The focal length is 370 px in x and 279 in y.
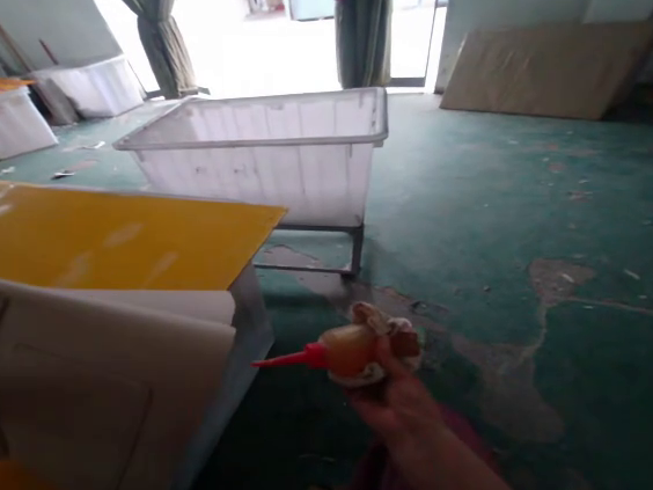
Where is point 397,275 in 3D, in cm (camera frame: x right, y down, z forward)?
(25.0, 14.8, 142.6)

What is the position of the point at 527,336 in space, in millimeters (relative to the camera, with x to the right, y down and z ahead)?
(568, 349, 1190)

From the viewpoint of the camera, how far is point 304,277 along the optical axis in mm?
1403

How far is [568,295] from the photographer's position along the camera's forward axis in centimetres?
134.6

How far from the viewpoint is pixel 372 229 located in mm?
1702

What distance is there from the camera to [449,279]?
55.03 inches

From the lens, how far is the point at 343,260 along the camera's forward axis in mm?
1487

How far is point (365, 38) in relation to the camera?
296.9 centimetres

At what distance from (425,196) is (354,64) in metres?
2.13

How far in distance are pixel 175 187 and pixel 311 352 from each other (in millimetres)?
840

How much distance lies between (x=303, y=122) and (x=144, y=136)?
0.53m

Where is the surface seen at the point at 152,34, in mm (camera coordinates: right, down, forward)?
(-1643, -2676, 3201)

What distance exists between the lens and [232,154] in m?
0.90

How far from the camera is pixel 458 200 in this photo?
1860 millimetres

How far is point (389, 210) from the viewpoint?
182.0 cm
